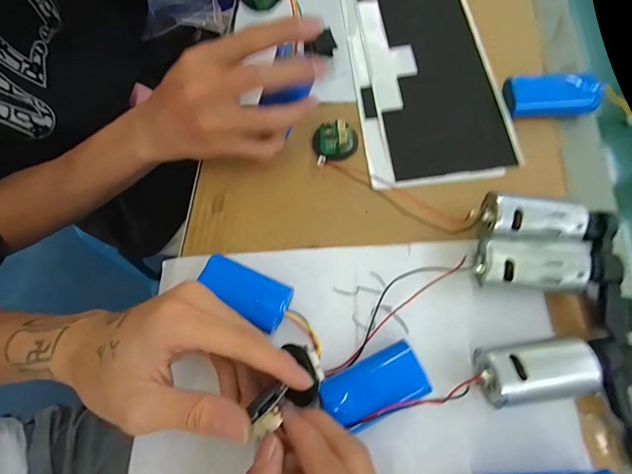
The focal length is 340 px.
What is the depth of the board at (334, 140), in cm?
28.9
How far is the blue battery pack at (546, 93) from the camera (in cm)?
28.4
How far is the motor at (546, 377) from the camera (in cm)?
21.3
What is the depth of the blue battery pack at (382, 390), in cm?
22.0
